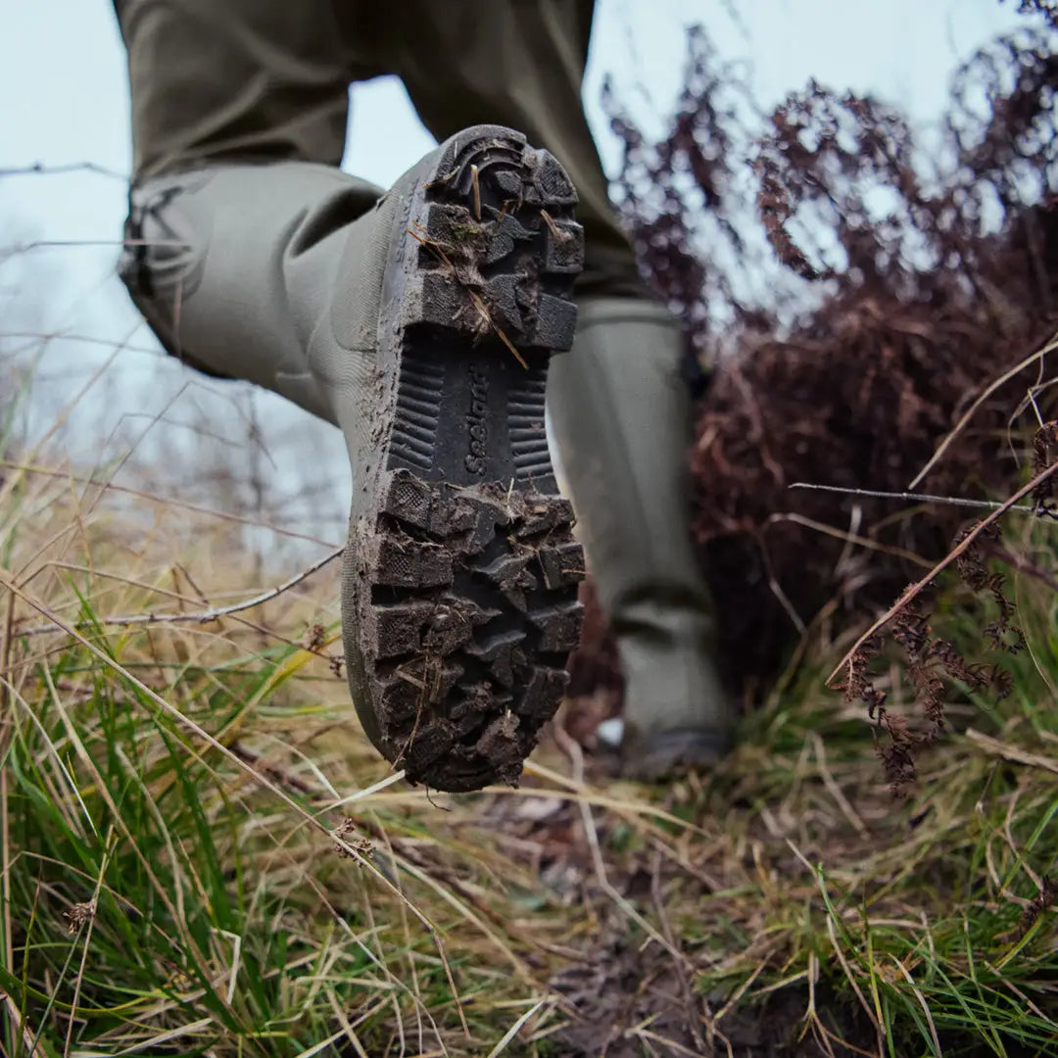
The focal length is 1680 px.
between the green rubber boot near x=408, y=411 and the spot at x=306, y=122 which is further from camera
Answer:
spot at x=306, y=122
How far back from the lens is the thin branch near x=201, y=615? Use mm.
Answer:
815
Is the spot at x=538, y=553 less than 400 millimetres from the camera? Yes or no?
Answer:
no
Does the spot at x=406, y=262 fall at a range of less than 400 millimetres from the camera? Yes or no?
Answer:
no
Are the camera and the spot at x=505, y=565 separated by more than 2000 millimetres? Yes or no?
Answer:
no
